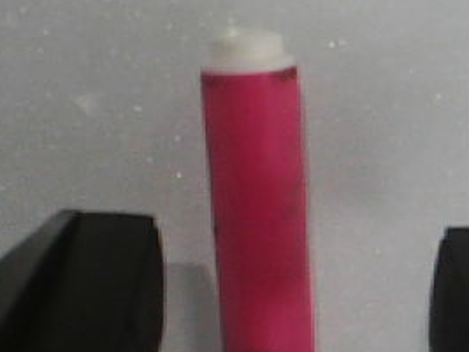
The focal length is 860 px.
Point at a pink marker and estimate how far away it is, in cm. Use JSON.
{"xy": [250, 81], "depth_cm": 13.1}
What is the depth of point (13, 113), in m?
0.146
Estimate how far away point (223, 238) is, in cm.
13.7
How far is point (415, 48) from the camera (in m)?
0.150
